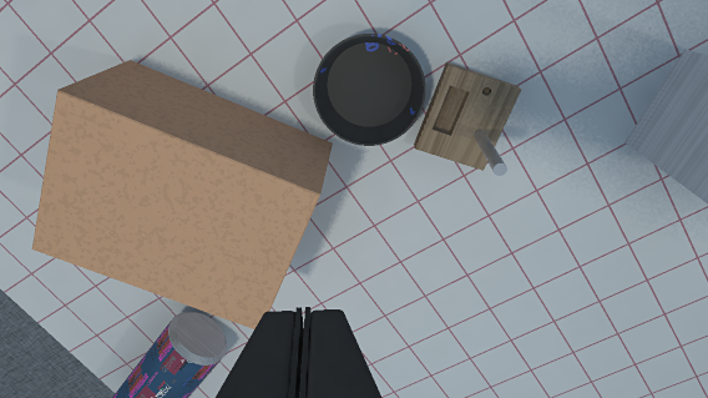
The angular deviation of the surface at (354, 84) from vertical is 90 deg.
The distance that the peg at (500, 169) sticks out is 65 millimetres.
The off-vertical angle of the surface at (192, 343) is 1 deg.
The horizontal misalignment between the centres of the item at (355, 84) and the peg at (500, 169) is 83 millimetres.
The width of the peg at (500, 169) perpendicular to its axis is 8 millimetres.
